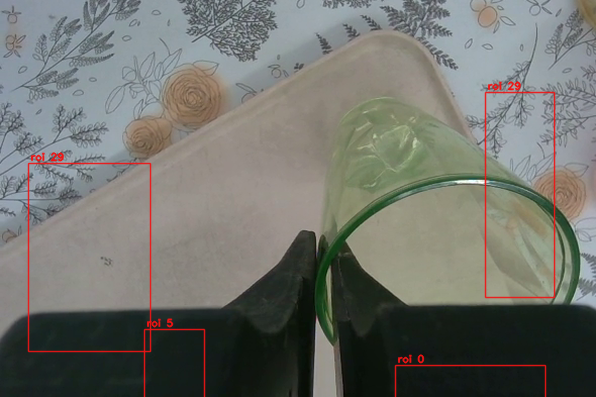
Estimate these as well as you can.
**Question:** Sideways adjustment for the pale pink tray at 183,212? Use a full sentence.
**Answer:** The left/right gap between the gripper fingers and the pale pink tray at 183,212 measures 9.4 cm to the left.

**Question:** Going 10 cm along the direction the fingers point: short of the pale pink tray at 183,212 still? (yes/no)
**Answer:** No.

